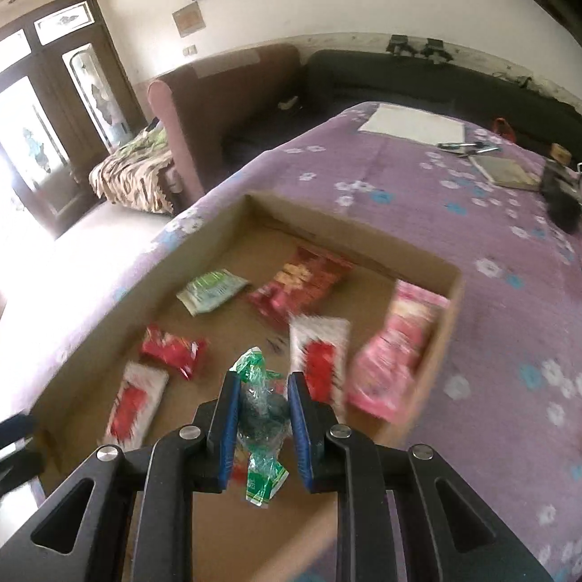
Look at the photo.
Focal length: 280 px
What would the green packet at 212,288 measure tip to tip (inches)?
1.8 inches end to end.
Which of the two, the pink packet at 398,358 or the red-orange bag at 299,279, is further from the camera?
The red-orange bag, it's more distant.
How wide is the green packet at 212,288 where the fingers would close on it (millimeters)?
Maybe 28 millimeters.
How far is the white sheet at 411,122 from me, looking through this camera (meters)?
About 0.370 meters.
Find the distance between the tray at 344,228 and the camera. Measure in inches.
Its depth is about 7.8 inches.
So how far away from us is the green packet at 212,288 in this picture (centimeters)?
About 20.6 centimeters from the camera.
